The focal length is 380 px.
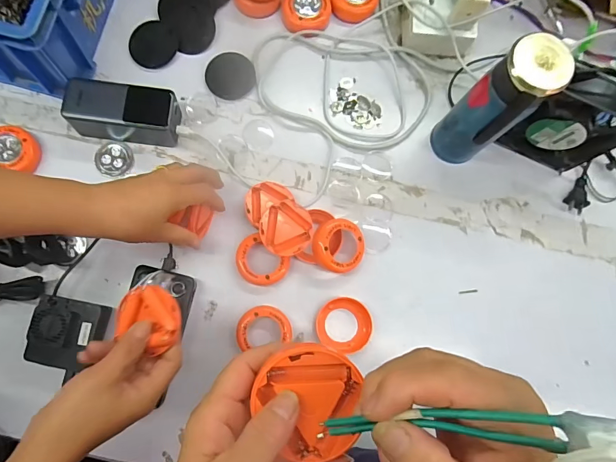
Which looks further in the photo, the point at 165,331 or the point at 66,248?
the point at 66,248

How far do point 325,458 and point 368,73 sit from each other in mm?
493

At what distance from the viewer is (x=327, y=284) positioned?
0.487 meters

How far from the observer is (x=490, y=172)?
55.9 cm

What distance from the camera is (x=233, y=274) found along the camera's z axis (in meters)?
0.475

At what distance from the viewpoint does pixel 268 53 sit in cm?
54.5

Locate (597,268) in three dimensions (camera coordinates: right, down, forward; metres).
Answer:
(0.377, 0.054, 0.540)

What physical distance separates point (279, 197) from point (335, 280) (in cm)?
12.7

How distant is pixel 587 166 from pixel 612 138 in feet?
0.262

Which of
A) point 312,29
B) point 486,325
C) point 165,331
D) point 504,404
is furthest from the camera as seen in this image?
point 312,29

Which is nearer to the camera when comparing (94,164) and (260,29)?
(94,164)

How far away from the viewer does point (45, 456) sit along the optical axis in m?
0.250

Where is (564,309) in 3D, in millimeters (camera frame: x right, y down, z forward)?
(329, 106, 525)

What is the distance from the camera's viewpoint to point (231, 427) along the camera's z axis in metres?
0.202

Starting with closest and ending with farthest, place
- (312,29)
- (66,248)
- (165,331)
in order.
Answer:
(165,331)
(66,248)
(312,29)

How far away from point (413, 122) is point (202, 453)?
488 mm

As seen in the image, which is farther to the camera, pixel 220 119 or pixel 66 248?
pixel 220 119

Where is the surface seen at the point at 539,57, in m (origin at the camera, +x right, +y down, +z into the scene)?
(0.212, -0.158, 0.394)

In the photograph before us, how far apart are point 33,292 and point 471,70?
0.620m

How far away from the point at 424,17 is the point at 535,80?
0.207 meters

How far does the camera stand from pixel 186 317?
0.449 metres

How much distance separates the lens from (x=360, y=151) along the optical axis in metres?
0.528

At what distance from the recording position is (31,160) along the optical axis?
0.469 meters
